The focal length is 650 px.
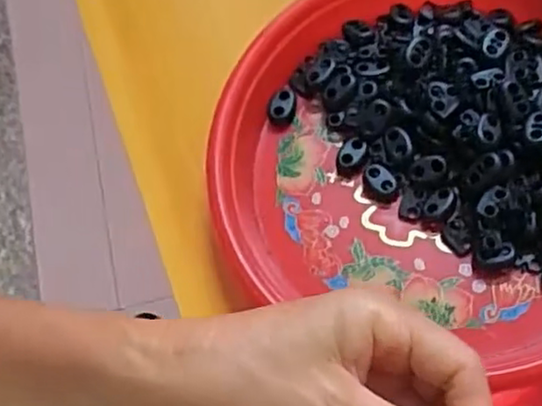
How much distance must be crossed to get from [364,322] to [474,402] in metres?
0.05

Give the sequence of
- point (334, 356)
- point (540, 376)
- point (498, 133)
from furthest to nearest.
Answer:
point (498, 133), point (540, 376), point (334, 356)

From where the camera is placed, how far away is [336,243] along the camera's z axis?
0.34 m

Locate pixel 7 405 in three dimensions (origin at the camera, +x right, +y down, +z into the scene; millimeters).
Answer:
(-109, 86, 288)

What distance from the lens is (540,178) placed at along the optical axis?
314mm

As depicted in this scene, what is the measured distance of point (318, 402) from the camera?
0.722 ft

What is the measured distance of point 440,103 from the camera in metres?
0.34

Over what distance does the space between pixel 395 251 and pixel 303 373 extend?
0.13 m

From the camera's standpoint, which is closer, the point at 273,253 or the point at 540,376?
the point at 540,376

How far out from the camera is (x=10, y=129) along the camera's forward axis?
1.04 meters

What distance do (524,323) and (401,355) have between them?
10.9cm

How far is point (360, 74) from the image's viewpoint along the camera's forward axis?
373 mm

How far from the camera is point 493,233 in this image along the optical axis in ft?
1.05

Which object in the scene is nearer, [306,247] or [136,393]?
[136,393]

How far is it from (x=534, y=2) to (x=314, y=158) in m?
0.16

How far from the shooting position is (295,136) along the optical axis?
37.7 cm

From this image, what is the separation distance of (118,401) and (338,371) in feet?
0.29

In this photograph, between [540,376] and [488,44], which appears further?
[488,44]

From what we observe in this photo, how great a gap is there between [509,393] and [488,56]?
0.17 m

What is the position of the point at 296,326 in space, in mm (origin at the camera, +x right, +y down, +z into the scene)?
(10, 44, 233)

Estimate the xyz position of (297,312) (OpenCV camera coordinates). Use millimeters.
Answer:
(10, 40, 238)

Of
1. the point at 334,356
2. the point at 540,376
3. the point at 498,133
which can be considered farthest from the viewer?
the point at 498,133

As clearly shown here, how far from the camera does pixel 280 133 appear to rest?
1.247 feet
